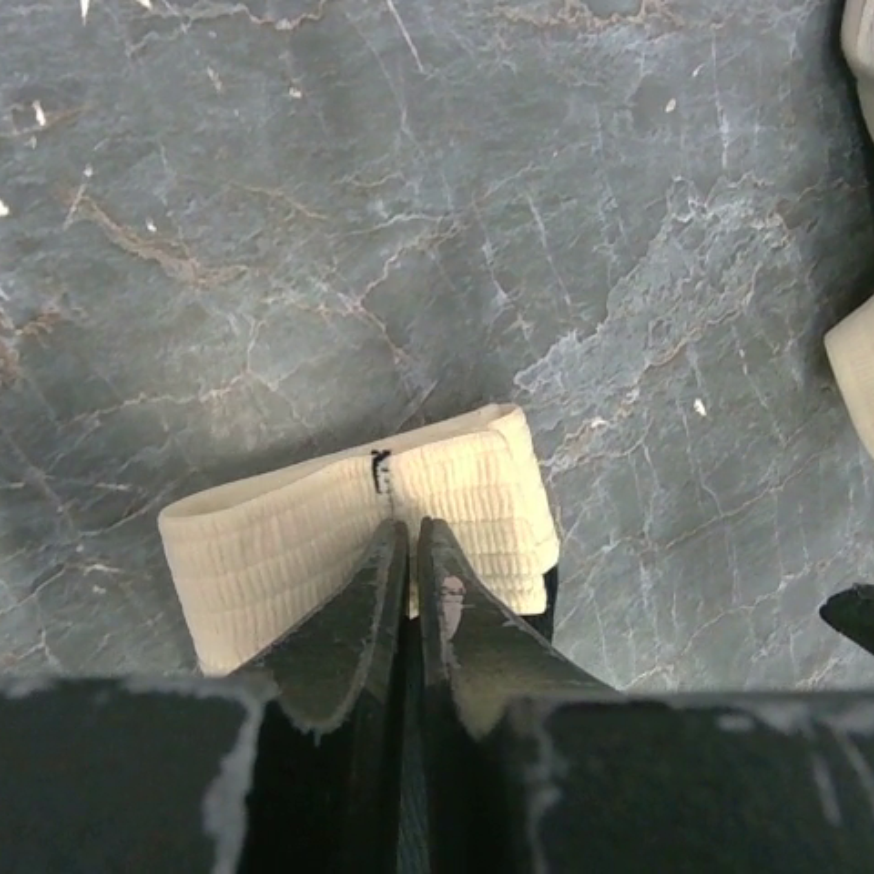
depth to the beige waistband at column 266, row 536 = 13.2 centimeters
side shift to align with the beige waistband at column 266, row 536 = left 2.4 centimeters
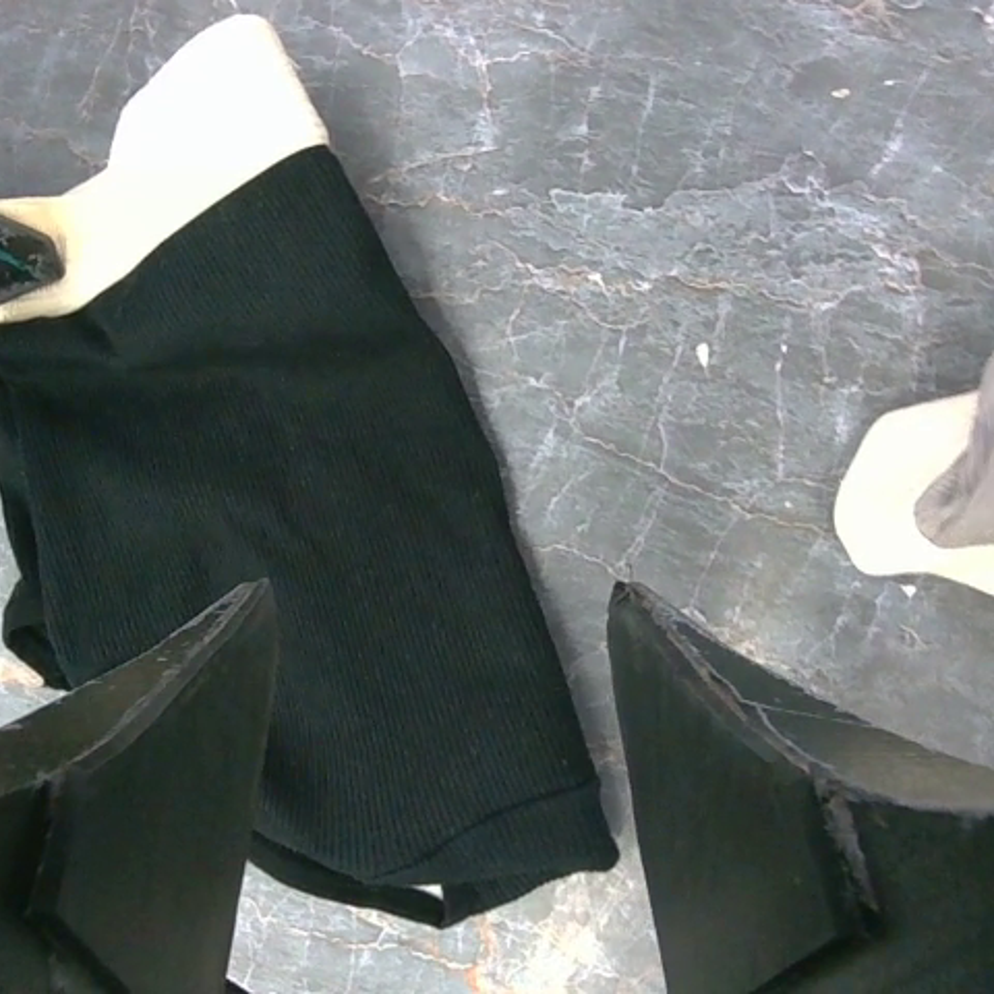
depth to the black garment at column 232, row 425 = 25.5 centimeters
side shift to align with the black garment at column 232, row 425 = left 6.1 centimeters
